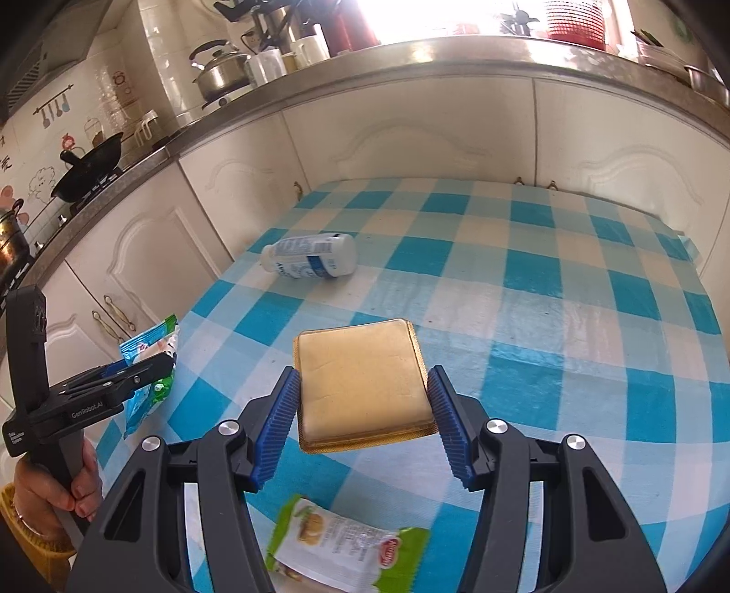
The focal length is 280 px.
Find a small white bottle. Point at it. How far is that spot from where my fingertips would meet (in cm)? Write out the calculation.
Where the fingertips would meet: pixel (369, 379), depth ≈ 12.9 cm
Small white bottle: pixel (328, 254), depth ≈ 24.1 cm
Forward = object depth - fingertip depth = 24.1 - 12.9 = 11.2 cm
Right of the fingertips ≈ -3.5 cm
Down from the fingertips ≈ -7.8 cm
Straight-line distance = sqrt(forward^2 + right^2 + down^2) = sqrt(11.2^2 + (-3.5)^2 + (-7.8)^2) = 14.1 cm
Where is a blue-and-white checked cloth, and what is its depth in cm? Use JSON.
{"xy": [566, 311], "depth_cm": 18.3}
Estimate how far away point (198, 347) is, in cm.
24.6
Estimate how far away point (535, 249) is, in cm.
23.9
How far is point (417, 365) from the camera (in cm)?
12.1
